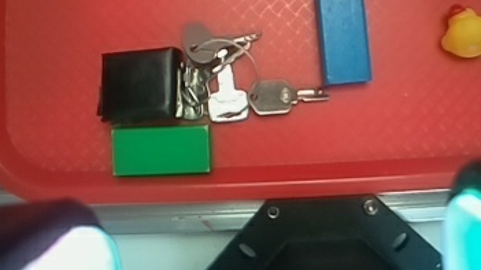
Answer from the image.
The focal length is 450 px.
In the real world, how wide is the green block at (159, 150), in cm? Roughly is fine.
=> 3 cm wide.
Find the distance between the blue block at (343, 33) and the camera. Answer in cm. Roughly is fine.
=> About 29 cm from the camera.
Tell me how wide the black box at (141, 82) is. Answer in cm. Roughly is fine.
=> 5 cm, roughly.
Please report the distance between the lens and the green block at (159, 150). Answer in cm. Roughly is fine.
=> 28 cm, roughly.
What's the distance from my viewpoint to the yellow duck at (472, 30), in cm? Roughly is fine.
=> I'd estimate 28 cm.
